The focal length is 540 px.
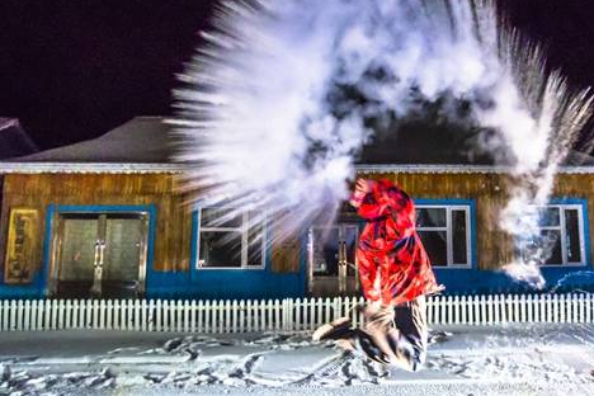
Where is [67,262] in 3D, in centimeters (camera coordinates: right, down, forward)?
(-716, 200, 1778)

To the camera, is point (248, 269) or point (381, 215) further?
point (248, 269)

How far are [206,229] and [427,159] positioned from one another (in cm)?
572

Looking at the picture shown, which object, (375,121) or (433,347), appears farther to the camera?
(375,121)

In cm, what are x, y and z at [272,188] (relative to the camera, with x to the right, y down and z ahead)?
(-60, -24, 1363)

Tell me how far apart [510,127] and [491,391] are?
8.88 meters

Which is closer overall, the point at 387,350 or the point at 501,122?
the point at 387,350

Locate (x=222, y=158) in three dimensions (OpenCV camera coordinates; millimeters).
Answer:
(-1847, -1013, 13753)

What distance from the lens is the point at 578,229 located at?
13.2 metres

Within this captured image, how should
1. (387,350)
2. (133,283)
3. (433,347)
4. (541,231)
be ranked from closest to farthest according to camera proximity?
1. (387,350)
2. (433,347)
3. (541,231)
4. (133,283)

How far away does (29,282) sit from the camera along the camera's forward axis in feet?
45.0

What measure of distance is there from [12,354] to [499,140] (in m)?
11.5

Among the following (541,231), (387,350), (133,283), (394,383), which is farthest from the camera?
(133,283)

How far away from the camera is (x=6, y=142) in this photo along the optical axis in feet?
60.8

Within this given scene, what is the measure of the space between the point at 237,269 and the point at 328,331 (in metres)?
8.44

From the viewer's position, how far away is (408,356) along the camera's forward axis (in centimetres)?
454

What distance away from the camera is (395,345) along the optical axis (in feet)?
14.9

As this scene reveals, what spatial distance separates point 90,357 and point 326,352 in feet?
12.1

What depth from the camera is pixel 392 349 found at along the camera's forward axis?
454cm

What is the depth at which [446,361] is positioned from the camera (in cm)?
805

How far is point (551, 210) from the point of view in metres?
13.3

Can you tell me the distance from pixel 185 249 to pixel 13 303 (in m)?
3.74

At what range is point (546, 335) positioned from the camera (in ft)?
31.9
